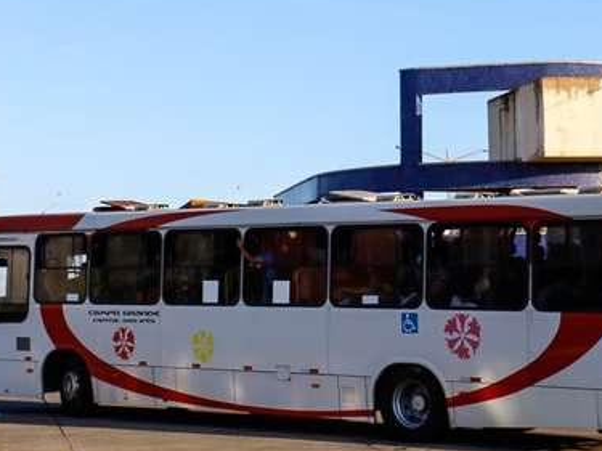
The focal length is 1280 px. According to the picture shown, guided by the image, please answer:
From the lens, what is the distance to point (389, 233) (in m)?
16.0

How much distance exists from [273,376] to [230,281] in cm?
149

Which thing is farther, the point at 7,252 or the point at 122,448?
the point at 7,252

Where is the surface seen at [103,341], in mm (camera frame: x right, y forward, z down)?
(-2914, 19140, 1707)

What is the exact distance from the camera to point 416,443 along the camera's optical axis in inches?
606

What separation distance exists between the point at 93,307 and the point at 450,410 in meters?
6.31

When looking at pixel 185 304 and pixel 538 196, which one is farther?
pixel 185 304

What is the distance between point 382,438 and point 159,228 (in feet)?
15.1

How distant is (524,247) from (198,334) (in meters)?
5.24

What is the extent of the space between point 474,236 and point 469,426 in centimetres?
226

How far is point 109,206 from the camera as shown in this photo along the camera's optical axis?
19596 mm

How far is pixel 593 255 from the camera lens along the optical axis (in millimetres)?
14264

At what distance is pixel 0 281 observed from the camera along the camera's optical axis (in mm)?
20625

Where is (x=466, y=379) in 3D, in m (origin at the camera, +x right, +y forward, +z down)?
(1.97, 15.24, 1.83)

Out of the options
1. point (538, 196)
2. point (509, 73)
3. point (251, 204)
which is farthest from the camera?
point (509, 73)

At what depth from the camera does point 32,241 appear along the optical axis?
66.3 feet

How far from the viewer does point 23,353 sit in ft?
66.0

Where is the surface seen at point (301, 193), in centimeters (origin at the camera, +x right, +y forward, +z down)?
(0, 3993, -100)

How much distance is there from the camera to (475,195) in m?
16.0

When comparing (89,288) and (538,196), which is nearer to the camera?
(538,196)

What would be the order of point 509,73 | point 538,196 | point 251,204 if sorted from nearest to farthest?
point 538,196 → point 251,204 → point 509,73

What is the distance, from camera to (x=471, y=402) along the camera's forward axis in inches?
598

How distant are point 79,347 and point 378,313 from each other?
218 inches
